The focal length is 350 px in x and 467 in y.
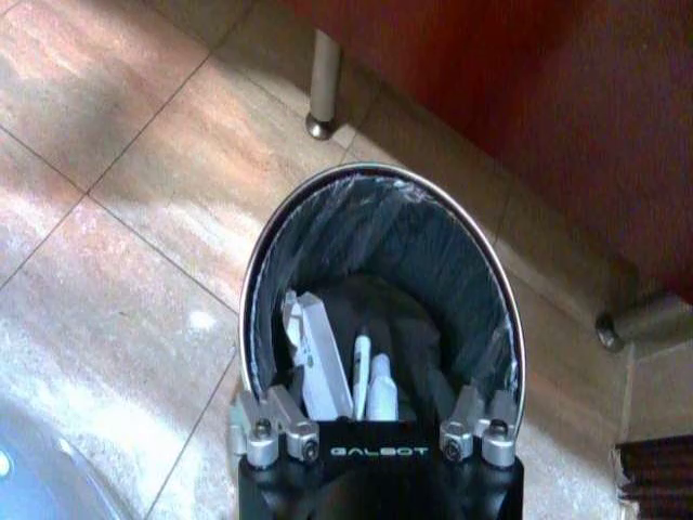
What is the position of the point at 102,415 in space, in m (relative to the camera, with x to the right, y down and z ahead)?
(-0.344, 0.155, 0.487)

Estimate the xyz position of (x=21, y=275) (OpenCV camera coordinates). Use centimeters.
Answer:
(-48.5, 0.9, 51.7)

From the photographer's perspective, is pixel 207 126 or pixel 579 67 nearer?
pixel 579 67

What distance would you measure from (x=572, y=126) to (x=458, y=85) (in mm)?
135

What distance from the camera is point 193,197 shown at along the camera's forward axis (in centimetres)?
59.8

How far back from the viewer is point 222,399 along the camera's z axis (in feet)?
1.711

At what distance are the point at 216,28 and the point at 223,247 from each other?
35.7 cm

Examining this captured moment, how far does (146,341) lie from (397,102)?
574 mm

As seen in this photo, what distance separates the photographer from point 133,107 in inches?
24.41

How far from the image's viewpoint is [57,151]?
0.575m

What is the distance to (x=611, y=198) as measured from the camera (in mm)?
426

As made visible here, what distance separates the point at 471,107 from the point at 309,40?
429 millimetres

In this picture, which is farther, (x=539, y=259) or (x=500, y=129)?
(x=539, y=259)

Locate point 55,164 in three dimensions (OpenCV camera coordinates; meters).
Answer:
(-0.478, -0.127, 0.569)

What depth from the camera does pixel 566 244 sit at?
70.9 cm

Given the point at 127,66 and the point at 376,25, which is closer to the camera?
the point at 376,25

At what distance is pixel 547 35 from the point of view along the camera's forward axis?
0.361 m

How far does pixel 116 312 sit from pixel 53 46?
40.0 cm

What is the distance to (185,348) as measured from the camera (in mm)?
532

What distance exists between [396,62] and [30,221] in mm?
582

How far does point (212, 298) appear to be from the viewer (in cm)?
55.9
